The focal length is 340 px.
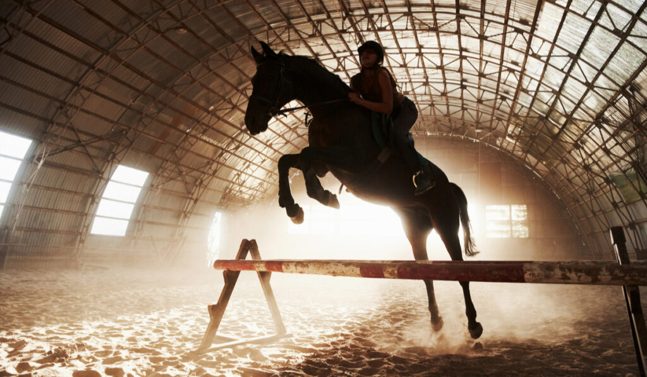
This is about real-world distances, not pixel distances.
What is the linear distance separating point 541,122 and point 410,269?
76.4ft

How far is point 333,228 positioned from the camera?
31.1 m

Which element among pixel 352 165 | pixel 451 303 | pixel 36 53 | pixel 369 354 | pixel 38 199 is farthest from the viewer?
pixel 38 199

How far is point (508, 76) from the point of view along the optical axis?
1892cm

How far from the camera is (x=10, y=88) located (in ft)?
48.3

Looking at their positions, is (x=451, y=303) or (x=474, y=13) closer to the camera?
(x=451, y=303)

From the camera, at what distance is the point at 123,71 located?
1705 cm

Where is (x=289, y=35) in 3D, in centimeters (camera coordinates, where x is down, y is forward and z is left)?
(-764, 1722, 172)

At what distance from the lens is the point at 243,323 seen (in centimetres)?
672

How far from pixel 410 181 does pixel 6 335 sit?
652 cm

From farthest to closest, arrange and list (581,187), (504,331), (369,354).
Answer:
(581,187) → (504,331) → (369,354)

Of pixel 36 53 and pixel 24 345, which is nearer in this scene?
pixel 24 345

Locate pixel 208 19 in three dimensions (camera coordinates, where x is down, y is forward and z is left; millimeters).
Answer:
(-7741, 15750, 5271)

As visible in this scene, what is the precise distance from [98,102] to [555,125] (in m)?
25.2

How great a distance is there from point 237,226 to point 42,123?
57.6 feet

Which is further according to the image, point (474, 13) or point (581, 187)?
point (581, 187)

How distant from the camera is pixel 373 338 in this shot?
5562 mm

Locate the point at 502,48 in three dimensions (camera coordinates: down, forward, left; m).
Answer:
(-6.64, 16.38, -8.51)

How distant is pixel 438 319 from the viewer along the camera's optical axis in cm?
556

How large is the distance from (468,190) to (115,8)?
2701 cm

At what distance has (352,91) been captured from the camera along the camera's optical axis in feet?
14.9

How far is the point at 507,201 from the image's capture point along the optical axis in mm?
28609

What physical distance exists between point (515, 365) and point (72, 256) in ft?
74.5
